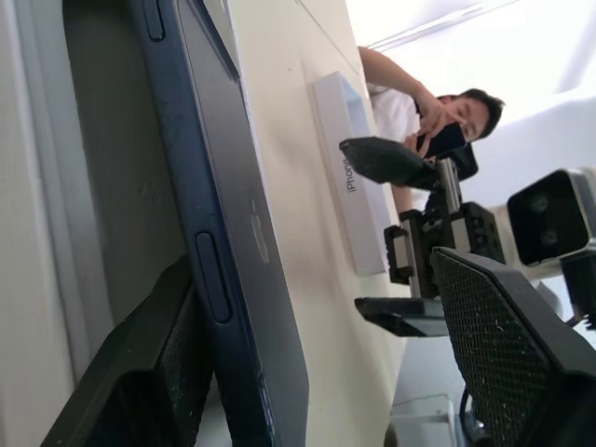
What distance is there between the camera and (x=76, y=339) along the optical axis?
8.7cm

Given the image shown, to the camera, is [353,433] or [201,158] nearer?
[201,158]

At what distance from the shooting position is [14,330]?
0.08 m

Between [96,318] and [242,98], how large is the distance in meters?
0.09

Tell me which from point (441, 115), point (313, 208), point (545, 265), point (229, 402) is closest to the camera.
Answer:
point (229, 402)

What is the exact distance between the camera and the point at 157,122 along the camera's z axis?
2.99 inches

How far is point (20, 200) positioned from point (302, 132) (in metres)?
0.24

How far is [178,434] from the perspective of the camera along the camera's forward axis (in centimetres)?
6.2

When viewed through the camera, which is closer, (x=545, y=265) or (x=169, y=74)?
(x=169, y=74)

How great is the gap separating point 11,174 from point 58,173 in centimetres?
1.0

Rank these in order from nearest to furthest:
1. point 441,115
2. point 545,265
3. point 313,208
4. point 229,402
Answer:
point 229,402 < point 545,265 < point 313,208 < point 441,115

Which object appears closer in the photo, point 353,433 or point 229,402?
point 229,402

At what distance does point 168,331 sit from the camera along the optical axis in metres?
0.06

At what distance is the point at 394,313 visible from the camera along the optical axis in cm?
16.4

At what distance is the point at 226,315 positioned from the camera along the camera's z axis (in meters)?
0.07

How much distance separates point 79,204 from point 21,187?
0.045 feet

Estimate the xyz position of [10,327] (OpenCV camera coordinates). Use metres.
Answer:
(-0.063, 0.022, 0.079)

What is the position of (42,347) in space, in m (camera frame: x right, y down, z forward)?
(-0.058, 0.028, 0.082)

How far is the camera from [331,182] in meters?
0.35

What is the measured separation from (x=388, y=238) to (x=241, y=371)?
0.632ft

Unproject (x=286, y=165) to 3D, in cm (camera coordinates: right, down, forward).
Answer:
(-0.8, -4.3, 26.5)

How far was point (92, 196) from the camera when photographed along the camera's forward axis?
10.2 centimetres

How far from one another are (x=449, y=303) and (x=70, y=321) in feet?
0.31
